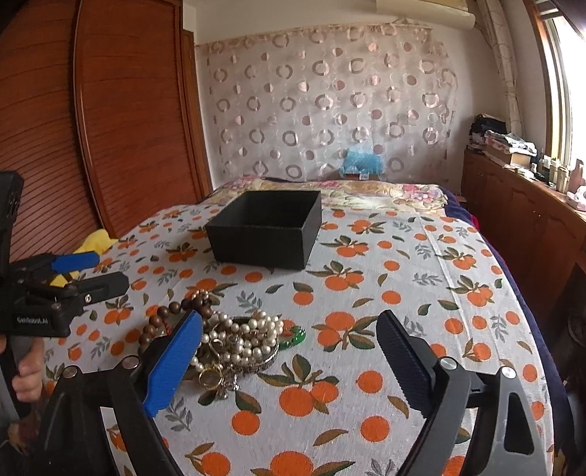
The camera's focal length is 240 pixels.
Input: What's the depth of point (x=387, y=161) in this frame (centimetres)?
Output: 193.6cm.
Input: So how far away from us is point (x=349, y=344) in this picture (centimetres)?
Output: Close to 19.0cm.
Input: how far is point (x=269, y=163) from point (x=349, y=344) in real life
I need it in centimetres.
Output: approx 218.8cm
